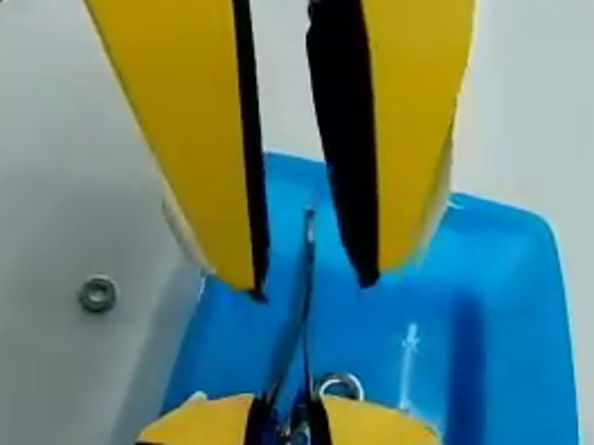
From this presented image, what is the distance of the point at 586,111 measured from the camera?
1.064 ft

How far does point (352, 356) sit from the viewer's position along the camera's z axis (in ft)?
0.594

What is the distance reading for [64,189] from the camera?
210 millimetres

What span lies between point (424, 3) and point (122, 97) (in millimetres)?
230

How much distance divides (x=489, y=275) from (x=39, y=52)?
300 millimetres

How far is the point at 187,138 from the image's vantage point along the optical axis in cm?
6.0

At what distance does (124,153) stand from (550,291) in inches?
8.00

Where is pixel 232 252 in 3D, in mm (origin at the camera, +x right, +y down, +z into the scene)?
(-9, 4, 64)

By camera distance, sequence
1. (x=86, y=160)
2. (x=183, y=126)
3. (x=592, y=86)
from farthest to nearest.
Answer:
(x=592, y=86) → (x=86, y=160) → (x=183, y=126)

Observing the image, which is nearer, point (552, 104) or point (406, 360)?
point (406, 360)

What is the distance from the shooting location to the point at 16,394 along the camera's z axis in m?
0.150

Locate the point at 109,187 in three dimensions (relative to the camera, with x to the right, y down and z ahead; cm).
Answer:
(-9.0, -1.6, 21.5)

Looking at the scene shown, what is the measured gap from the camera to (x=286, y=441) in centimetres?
15.4

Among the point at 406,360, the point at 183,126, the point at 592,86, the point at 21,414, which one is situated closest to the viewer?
the point at 183,126

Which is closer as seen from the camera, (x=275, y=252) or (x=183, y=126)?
(x=183, y=126)

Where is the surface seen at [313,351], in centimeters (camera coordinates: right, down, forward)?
(0.7, 5.0, 18.0)

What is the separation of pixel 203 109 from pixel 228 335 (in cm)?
13.4

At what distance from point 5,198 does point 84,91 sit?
0.284 ft

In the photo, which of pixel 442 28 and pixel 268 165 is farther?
pixel 268 165

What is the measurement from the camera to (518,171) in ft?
0.869

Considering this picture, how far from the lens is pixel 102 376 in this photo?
162 mm

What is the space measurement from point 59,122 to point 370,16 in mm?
226

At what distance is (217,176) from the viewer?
0.062 metres
